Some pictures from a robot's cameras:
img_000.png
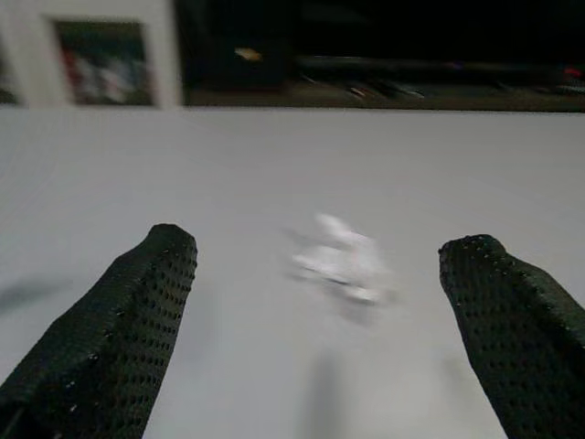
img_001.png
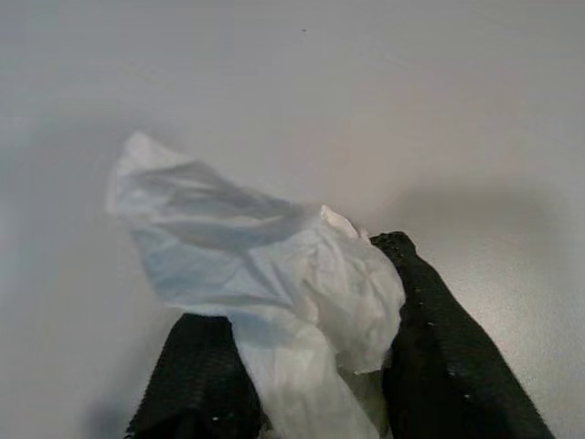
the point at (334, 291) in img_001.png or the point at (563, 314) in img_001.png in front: The point at (334, 291) in img_001.png
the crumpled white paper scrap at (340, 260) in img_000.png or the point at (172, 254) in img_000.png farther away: The crumpled white paper scrap at (340, 260) in img_000.png
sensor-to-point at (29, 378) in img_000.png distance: 5 cm
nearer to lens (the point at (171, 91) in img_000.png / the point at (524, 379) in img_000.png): The point at (524, 379) in img_000.png
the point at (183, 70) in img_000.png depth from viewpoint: 102 cm
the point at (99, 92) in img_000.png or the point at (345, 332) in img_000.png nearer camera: The point at (345, 332) in img_000.png
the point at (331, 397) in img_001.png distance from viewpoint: 6 cm
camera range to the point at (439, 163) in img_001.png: 11 cm
